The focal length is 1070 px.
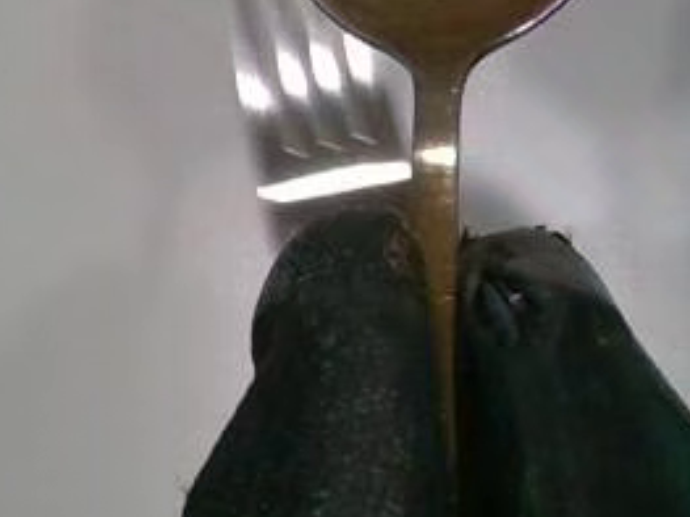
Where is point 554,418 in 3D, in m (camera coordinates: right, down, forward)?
(0.013, 0.010, 0.068)

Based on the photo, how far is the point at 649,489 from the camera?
2.53 inches

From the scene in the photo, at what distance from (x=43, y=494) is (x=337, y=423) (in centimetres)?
10.7

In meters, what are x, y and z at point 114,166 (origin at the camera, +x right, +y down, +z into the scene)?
(-0.041, -0.016, 0.191)

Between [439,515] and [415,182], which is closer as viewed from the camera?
[439,515]

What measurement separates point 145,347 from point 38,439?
0.021 metres

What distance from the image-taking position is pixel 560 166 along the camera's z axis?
17.7 centimetres

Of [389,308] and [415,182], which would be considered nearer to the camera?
[389,308]

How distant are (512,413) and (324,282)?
19 mm

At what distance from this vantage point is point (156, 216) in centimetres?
18.4

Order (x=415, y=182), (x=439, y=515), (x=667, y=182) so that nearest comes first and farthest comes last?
(x=439, y=515) < (x=415, y=182) < (x=667, y=182)

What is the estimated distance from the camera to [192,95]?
196 millimetres

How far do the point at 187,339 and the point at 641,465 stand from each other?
0.379 feet

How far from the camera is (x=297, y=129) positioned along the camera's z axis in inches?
7.35

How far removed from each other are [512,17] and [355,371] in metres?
0.059

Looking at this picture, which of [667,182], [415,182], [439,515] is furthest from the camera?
[667,182]

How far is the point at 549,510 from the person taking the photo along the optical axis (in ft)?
0.212

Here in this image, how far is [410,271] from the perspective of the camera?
0.279 feet

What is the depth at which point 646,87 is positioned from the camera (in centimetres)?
18.2

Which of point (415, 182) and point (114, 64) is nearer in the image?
point (415, 182)

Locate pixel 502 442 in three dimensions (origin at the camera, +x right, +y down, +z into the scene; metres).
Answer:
(0.010, 0.012, 0.070)

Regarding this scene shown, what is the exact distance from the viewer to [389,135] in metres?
0.184
